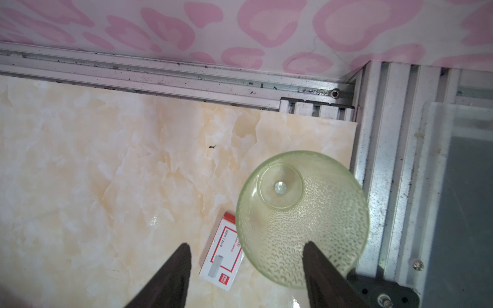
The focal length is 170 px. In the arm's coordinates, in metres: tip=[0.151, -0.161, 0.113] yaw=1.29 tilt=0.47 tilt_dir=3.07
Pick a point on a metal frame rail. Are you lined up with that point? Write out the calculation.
Metal frame rail: pixel (386, 186)
Spot straight below the gripper: (247, 242)
Error right in the picture ~ 0.145 m
Error up in the picture ~ 0.020 m
Picture right, in the arm's axes = (cos(yaw), sin(yaw)) = (cos(1.29), sin(1.29)) = (0.277, 0.961)
Picture up, in the arm's axes = (-sin(yaw), cos(yaw)) = (-0.961, 0.277)
Move = error right * picture right + error up * picture up = 0.145 * (0.277, 0.961) + 0.020 * (-0.961, 0.277) = (0.021, 0.145) m
Target = tip + move = (0.151, -0.161) + (0.021, 0.145) = (0.172, -0.016) m
Distance to move = sqrt(0.021**2 + 0.145**2) = 0.147 m
Lined up (within 0.02 m)? 0.147 >= 0.02, so no
